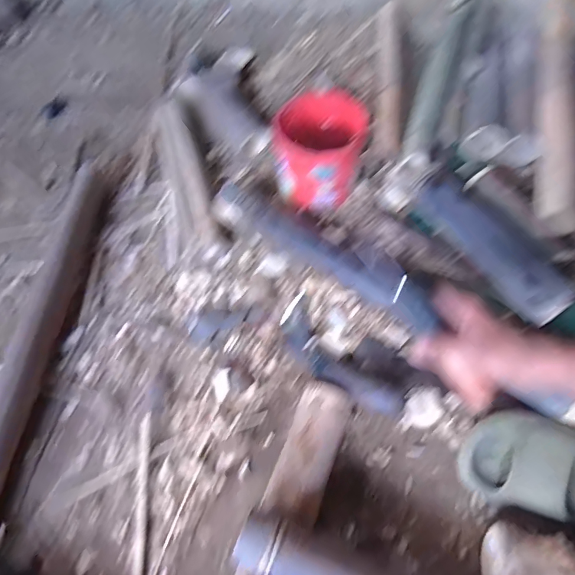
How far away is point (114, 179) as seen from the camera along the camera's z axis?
83.1 centimetres

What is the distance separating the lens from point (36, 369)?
2.119 ft

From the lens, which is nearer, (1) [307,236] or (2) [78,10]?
(1) [307,236]

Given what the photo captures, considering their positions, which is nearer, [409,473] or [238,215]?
[409,473]

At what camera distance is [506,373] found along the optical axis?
1.335 ft

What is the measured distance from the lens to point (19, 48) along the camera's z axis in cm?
103.6

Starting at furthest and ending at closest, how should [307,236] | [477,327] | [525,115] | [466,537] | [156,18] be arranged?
[156,18], [525,115], [307,236], [466,537], [477,327]

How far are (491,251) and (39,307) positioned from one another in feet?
2.27

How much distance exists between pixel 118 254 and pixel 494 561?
0.69 m

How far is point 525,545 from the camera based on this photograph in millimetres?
469

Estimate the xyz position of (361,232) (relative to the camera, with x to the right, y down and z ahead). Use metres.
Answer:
(0.120, -0.090, 0.703)

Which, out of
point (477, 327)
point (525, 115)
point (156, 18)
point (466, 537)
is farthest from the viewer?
point (156, 18)

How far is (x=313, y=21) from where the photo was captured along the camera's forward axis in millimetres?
1019

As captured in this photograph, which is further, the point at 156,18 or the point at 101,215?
the point at 156,18

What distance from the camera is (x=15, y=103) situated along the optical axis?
3.120 ft

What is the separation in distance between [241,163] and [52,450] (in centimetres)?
55.5

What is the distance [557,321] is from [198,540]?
22.29 inches

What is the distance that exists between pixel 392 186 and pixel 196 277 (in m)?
0.36

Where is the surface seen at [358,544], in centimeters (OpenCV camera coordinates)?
(8.5, 30.8, 51.9)

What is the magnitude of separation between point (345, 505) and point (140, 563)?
261 mm

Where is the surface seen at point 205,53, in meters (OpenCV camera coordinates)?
(-0.172, -0.488, 0.903)

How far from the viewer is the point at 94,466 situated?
59.7cm

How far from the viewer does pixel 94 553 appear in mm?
532
